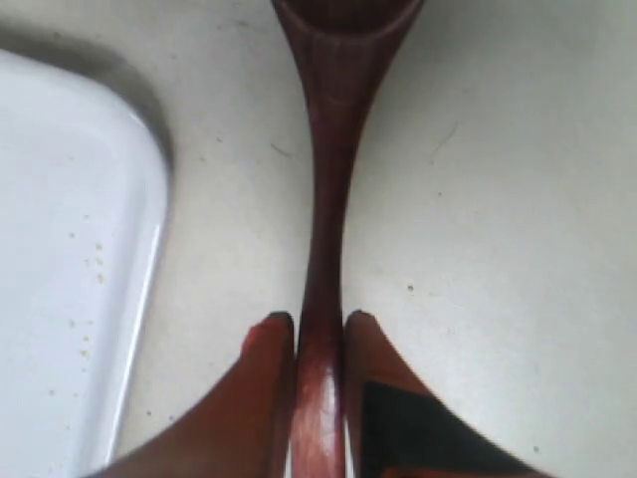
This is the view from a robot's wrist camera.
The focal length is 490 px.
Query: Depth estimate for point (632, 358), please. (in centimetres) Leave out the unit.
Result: 15.6
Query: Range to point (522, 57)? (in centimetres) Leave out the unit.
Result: 14.1
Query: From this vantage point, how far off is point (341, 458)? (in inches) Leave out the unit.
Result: 4.2
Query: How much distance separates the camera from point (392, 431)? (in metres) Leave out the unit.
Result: 0.070
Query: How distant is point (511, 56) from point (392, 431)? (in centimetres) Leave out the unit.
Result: 11.4
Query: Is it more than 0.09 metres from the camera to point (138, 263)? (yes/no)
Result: yes
